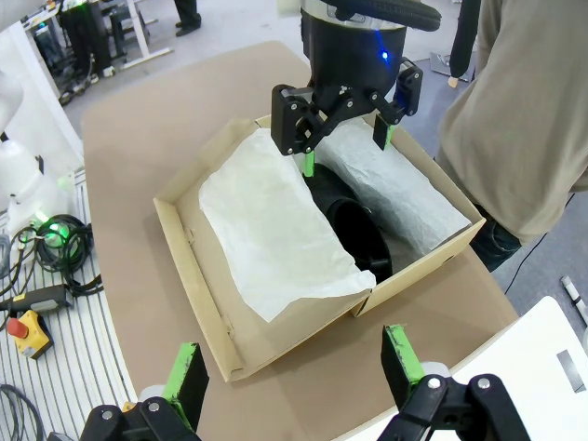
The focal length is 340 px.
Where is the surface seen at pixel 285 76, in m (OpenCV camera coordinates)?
(-0.022, -0.362, 0.797)

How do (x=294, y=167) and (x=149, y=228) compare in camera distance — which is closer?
(x=294, y=167)

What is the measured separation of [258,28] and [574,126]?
301.8 centimetres

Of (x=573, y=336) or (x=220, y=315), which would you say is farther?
(x=220, y=315)

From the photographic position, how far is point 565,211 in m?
1.481

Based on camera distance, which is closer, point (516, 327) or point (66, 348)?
point (516, 327)

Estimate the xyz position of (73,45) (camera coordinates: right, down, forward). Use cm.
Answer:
(-194.3, -156.1, 223.0)

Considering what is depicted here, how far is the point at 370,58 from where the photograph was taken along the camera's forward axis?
218 millimetres

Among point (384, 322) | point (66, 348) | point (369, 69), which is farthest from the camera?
point (66, 348)

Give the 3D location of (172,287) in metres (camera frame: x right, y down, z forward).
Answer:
(-0.193, 0.106, 0.505)

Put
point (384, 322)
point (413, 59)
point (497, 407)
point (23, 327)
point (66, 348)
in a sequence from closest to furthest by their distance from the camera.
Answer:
point (497, 407) → point (384, 322) → point (23, 327) → point (66, 348) → point (413, 59)

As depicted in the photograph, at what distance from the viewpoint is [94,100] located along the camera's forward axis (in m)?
2.305

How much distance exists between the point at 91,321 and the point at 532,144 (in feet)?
3.002

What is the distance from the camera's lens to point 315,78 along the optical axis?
257 mm

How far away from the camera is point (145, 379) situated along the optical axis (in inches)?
16.73

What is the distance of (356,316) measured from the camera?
47.4 cm

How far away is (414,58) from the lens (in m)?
2.552

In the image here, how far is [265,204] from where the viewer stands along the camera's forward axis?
1.565 ft

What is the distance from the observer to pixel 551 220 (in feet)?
1.789

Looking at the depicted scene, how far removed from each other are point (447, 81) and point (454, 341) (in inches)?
99.55

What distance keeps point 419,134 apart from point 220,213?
1.819m

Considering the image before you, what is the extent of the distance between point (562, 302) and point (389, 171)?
1403 mm

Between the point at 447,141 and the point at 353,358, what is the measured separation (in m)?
0.497
